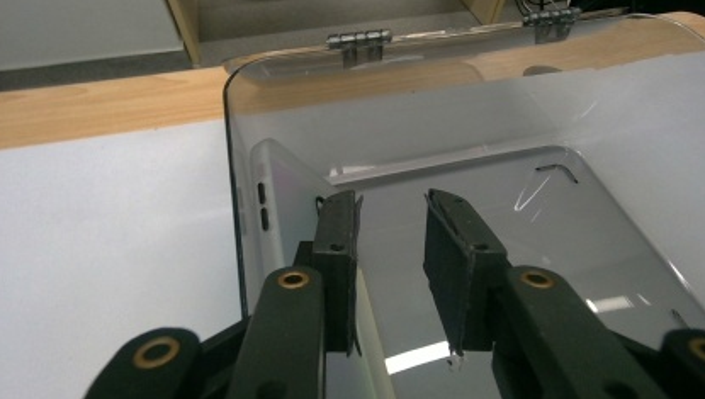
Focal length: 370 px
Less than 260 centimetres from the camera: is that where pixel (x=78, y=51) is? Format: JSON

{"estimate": true}

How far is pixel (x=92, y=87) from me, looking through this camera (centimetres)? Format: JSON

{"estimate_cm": 33.0}

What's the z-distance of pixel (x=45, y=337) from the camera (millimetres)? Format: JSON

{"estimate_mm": 186}

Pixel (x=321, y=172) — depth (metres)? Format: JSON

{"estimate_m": 0.252}

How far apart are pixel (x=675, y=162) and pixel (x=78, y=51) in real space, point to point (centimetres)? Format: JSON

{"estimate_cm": 150.6}

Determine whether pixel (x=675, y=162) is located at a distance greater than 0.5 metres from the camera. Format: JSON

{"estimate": false}

